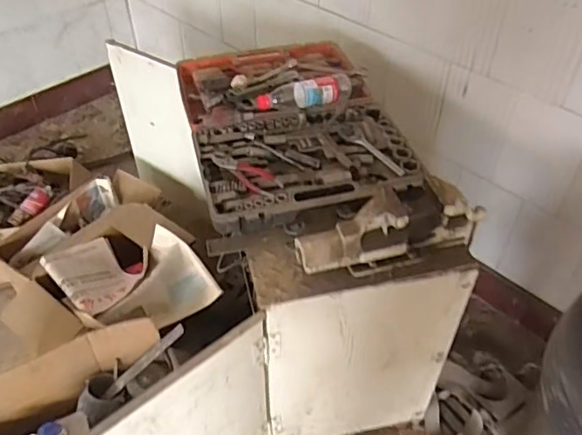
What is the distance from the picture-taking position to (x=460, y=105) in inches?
62.87

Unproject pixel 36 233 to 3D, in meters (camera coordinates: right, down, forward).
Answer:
(-0.810, 0.051, 1.770)

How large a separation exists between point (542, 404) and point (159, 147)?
4.862 ft

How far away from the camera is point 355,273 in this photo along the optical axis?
104.3cm

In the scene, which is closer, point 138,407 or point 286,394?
point 138,407

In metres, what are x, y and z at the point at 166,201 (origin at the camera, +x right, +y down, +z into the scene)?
(-0.497, -0.065, 2.231)

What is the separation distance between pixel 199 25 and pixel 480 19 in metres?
1.432

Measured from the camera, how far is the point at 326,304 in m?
1.054

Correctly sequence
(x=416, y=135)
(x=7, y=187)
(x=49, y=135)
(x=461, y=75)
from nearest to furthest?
(x=461, y=75) → (x=416, y=135) → (x=7, y=187) → (x=49, y=135)

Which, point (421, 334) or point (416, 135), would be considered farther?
point (416, 135)

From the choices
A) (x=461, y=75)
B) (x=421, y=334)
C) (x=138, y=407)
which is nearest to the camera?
(x=138, y=407)

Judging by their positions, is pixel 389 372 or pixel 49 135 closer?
pixel 389 372

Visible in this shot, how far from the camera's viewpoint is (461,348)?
6.237ft

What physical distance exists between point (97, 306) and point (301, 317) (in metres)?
0.698

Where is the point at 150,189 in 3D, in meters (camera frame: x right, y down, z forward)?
(-0.514, -0.104, 2.037)

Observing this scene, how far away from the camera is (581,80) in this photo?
1.321 metres

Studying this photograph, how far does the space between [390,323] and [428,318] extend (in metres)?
0.080

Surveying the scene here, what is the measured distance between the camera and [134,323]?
4.547ft

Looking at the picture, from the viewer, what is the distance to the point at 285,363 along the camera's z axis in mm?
1159

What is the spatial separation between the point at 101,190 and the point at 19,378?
0.812 metres

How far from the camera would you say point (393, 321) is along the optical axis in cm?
113.4

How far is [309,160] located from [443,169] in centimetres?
65.9

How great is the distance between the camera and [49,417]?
134.8 centimetres
